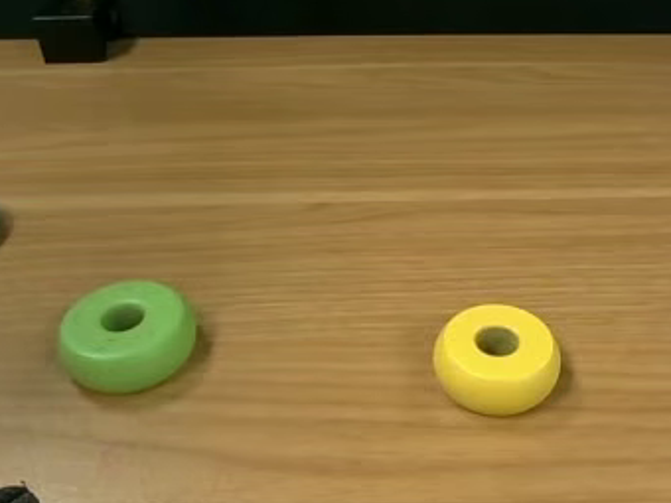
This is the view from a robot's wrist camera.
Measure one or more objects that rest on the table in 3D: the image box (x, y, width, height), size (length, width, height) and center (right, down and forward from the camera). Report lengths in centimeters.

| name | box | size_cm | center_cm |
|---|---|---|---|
| yellow ring | [434, 304, 126, 112] | [4.7, 3.8, 2.1] | [6.2, 4.5, 29.5] |
| light green ring | [59, 280, 138, 115] | [5.1, 4.6, 2.1] | [-8.1, 3.8, 31.9] |

